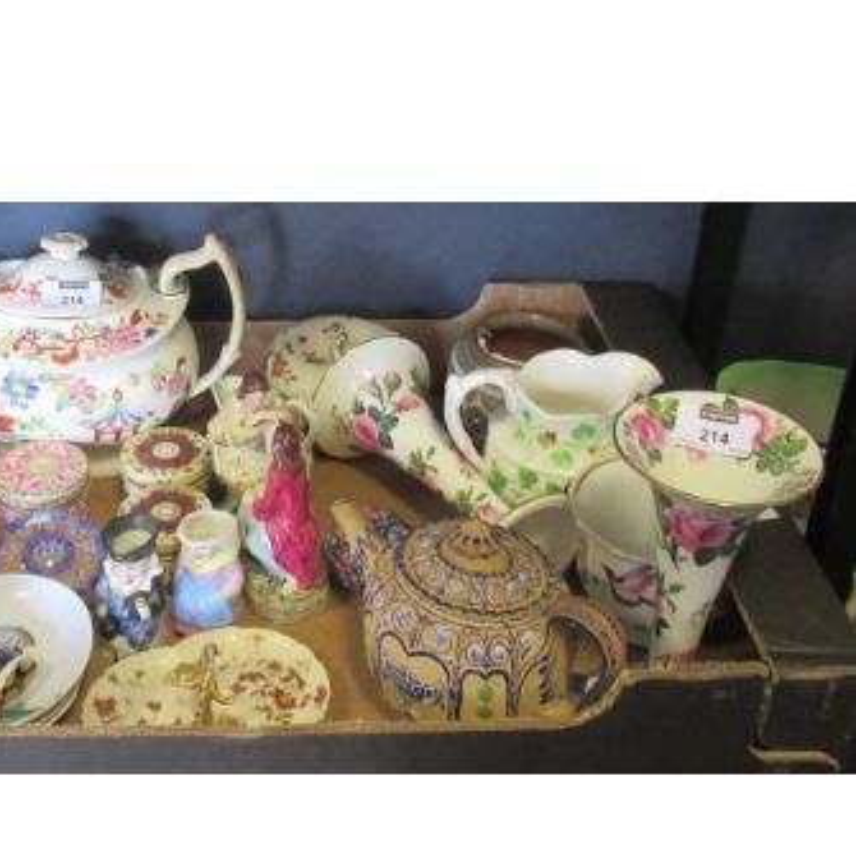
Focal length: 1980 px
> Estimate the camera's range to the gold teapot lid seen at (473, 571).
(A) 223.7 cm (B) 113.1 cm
B
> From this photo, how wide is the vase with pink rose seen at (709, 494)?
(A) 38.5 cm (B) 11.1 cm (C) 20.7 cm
B
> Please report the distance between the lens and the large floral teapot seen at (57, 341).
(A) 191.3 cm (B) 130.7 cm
B
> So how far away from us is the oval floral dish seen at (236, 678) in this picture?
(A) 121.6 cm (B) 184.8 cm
A
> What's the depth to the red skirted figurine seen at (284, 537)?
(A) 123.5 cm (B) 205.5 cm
A
